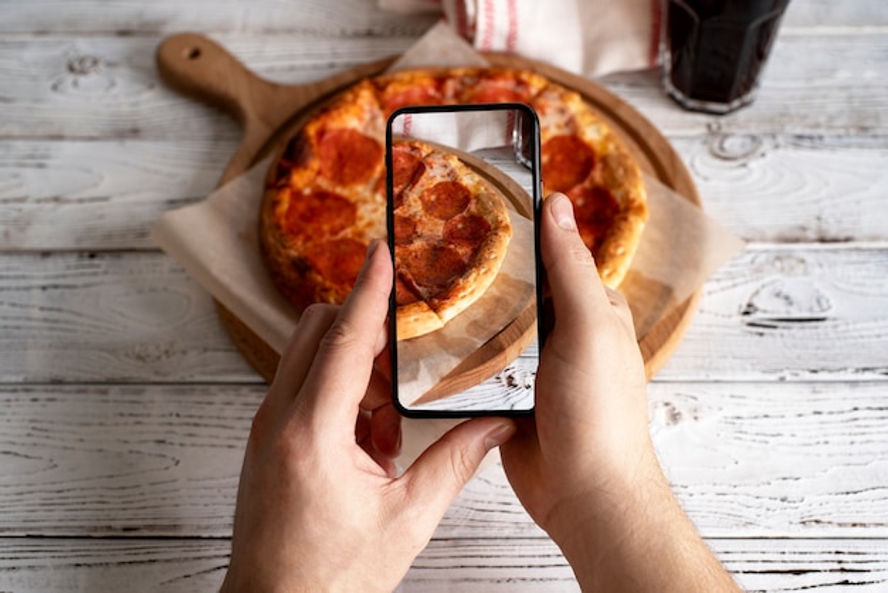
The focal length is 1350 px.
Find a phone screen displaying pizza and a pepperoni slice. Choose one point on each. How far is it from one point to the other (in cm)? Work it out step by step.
Phone screen displaying pizza: pixel (463, 260), depth ≈ 69.4 cm
Pepperoni slice: pixel (495, 90), depth ≈ 90.6 cm
Offset across the image ≈ 12.2 cm
Depth offset = 90.6 - 69.4 = 21.2 cm
Distance = sqrt(offset across the image^2 + depth offset^2) = sqrt(12.2^2 + 21.2^2) = 24.5 cm
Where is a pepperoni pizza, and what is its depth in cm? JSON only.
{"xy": [353, 185], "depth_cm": 89.1}
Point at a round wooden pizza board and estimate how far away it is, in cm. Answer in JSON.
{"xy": [301, 101], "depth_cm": 94.2}
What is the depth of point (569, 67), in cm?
95.6
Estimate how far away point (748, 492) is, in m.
0.79
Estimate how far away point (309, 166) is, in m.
0.88
